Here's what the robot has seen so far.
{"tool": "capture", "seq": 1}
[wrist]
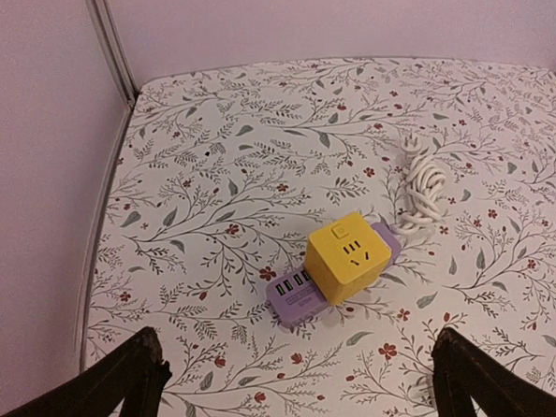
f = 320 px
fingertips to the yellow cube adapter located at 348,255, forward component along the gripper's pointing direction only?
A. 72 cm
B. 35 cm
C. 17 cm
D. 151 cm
C
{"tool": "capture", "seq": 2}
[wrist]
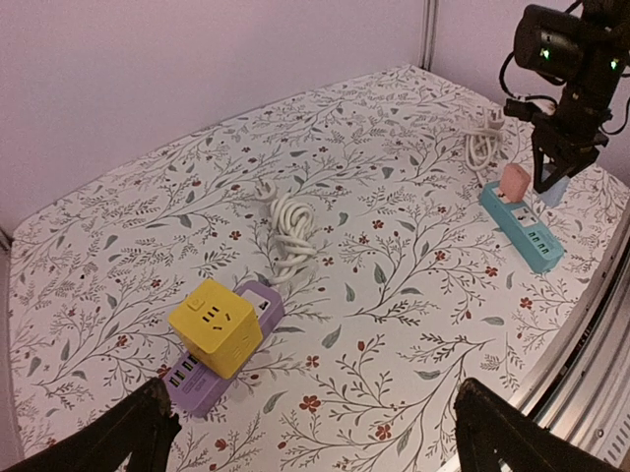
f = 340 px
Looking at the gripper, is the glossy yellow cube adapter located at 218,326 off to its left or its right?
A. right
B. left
B
